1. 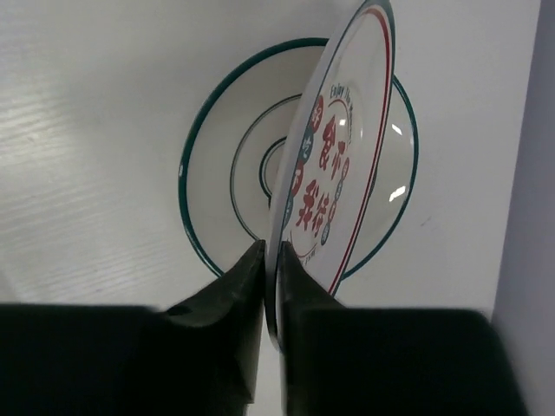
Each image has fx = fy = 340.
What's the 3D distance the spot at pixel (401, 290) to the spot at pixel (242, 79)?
26.3 cm

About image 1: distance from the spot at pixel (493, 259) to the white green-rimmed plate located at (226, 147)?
36.5 cm

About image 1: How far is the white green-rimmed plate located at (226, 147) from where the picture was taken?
20.8 cm

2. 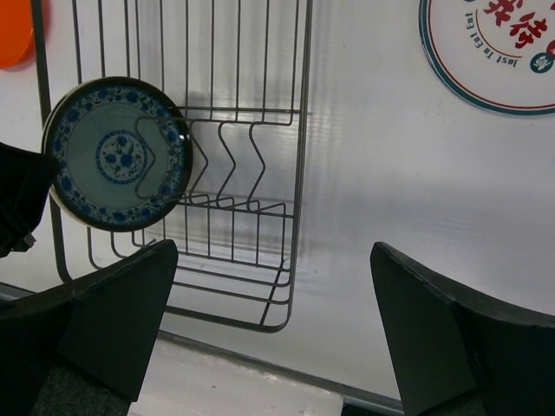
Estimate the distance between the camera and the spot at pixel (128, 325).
10.6 cm

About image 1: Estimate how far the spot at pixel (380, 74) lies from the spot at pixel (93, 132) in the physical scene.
17.0 cm

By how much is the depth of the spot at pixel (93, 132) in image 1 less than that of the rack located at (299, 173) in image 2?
18.7 cm

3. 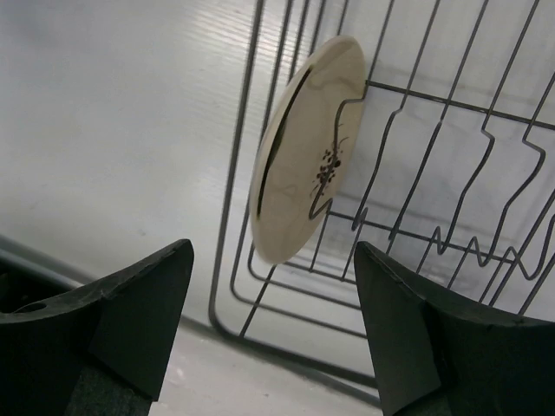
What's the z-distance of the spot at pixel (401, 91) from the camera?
26.8 cm

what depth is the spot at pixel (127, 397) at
9.1 cm

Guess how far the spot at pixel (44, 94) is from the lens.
32.6 cm

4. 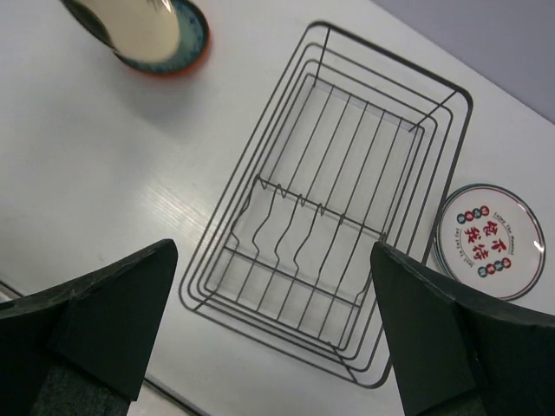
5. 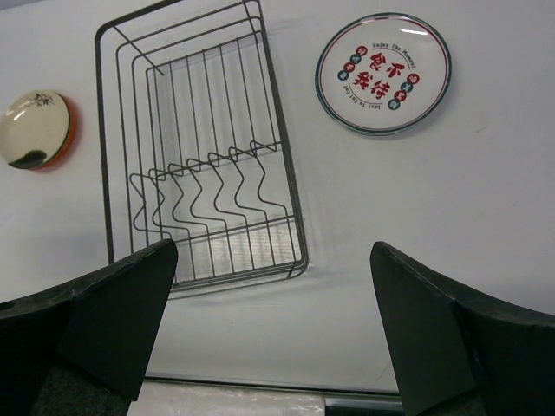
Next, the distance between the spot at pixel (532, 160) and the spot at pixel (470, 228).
11.6 cm

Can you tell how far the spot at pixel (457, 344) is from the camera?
7.5 cm

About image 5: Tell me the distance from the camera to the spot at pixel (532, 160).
42.6 cm

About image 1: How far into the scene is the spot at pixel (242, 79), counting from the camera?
20.1 cm

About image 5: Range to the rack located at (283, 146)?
50.3 cm

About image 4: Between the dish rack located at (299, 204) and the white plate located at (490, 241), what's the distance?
30.6 cm

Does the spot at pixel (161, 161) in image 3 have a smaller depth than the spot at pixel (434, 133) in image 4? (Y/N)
Y

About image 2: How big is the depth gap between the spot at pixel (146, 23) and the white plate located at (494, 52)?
9.2 cm

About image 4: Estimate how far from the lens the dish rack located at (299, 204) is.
51.2 cm

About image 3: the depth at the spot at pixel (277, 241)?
21.0 cm

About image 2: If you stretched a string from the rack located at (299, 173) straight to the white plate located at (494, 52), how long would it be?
20.9 cm

